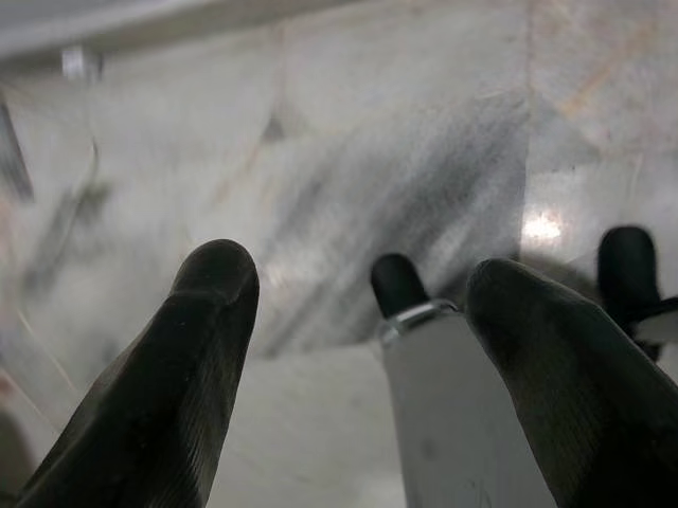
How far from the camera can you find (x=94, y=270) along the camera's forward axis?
652mm

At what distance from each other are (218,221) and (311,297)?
17.7 centimetres

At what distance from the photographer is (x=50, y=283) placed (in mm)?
660

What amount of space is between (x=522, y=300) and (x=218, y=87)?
629mm

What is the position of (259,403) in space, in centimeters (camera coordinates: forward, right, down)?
(63.7, -12.4, 22.2)

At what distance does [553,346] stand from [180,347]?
2.32 inches

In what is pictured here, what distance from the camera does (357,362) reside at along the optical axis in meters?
0.622

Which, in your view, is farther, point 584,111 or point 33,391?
point 33,391

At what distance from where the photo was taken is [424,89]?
1.943 ft

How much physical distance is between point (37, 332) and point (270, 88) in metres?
0.521

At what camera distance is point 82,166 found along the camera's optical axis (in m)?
0.642

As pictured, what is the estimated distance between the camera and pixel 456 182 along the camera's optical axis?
1.958ft

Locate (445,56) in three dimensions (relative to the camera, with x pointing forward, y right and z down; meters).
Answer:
(0.587, 0.142, -0.272)

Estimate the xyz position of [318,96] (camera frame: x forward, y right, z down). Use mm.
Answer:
(606, -34, -223)

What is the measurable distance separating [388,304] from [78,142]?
20.37 inches

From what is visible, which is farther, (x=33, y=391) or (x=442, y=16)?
(x=33, y=391)

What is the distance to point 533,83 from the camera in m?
0.579

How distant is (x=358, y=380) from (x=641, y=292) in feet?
1.303

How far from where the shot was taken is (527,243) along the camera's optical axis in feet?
1.950

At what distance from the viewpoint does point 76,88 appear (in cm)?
63.2
